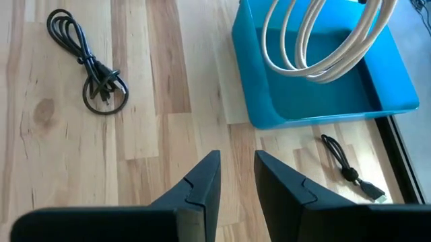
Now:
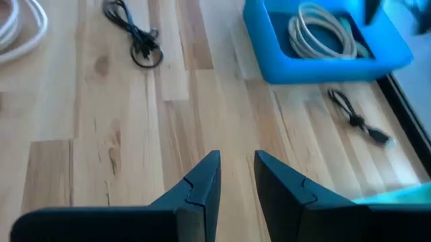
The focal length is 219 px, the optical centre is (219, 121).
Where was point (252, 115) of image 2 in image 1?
[234, 172]
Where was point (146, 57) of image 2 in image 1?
[105, 101]
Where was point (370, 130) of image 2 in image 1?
[362, 185]
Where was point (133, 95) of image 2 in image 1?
[85, 154]
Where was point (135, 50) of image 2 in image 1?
[90, 91]
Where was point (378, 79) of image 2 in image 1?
[377, 118]
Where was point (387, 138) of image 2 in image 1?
[380, 194]
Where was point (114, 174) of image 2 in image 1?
out of view
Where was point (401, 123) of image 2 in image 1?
[394, 170]
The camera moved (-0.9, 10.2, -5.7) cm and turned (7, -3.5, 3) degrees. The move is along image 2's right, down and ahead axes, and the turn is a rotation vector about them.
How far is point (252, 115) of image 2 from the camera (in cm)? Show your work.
Match in image 1: (234, 172)
Lens distortion: small
Corrected for the turn = (234, 172) rotated by (-7, 3.5, -3) degrees = (252, 200)
Shift in y = 200 - 115 = 85 px
Pixels from centre = 200 - 121 = 79 px
Depth = (focal length * move down - pixels from centre * move ahead) / shift = (219 * 10.2 - 79 * (-5.7)) / 85 = (2233.8 - (-450.3)) / 85 = 2684.1 / 85 = 31.6 cm
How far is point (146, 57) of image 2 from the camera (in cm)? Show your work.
Match in image 1: (105, 101)
Lens distortion: small
Corrected for the turn = (105, 101) rotated by (-7, 3.5, -3) degrees = (122, 133)
Shift in y = 133 - 57 = 76 px
Pixels from centre = 133 - 121 = 12 px
Depth = (focal length * move down - pixels from centre * move ahead) / shift = (219 * 10.2 - 12 * (-5.7)) / 76 = (2233.8 - (-68.4)) / 76 = 2302.2 / 76 = 30.3 cm
